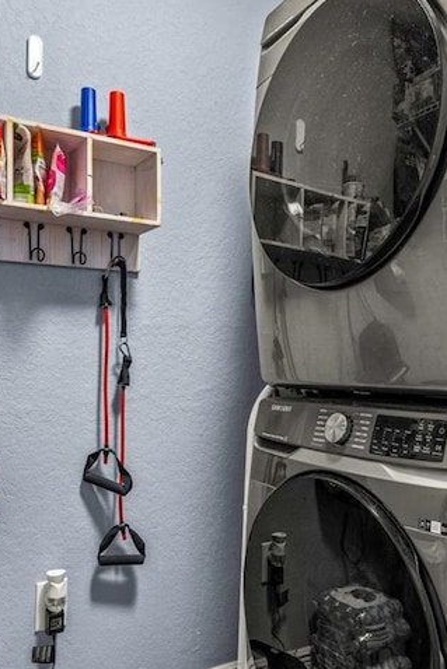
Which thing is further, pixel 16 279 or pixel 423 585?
pixel 16 279

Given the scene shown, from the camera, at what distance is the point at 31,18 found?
70.9 inches

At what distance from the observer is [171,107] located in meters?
2.01

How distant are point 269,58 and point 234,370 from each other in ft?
2.97

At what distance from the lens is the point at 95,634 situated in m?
1.82

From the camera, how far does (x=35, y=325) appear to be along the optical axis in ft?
5.86

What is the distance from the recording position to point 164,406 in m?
1.96

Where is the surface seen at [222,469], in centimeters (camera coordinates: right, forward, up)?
(0, 205, -43)

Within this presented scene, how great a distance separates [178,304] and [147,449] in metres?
0.44

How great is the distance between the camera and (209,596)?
2010 millimetres

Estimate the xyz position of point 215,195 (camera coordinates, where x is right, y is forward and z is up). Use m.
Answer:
(-0.02, 2.08, 0.43)

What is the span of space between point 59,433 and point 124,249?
543 mm

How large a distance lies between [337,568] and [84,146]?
1177 millimetres

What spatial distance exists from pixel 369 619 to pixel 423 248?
71 centimetres

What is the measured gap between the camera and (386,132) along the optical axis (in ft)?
4.19

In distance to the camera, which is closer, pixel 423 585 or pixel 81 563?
pixel 423 585

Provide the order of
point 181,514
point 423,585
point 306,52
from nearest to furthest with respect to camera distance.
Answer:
1. point 423,585
2. point 306,52
3. point 181,514

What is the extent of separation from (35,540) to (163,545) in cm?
38

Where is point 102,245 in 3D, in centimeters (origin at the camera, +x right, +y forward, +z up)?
(-33, 187, 24)

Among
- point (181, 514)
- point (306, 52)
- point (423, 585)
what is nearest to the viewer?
point (423, 585)

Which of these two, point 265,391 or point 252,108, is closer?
point 265,391

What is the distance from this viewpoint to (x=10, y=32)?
5.83ft

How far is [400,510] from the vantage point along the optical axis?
1.16 m
